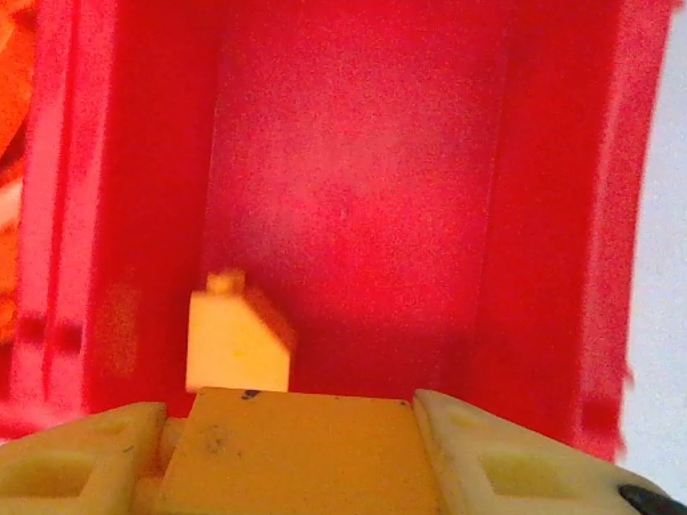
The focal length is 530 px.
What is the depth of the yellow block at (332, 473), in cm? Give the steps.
Physical size ≈ 3.6 cm
Edges: (167, 473), (433, 473)
Size in the image = 433 − 167 = 266 px
Depth = focal length × physical size ÷ size in the image = 530 × 3.6 ÷ 266 = 7.2 cm
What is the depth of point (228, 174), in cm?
18.7
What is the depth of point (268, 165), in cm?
18.5
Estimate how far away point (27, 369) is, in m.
0.120
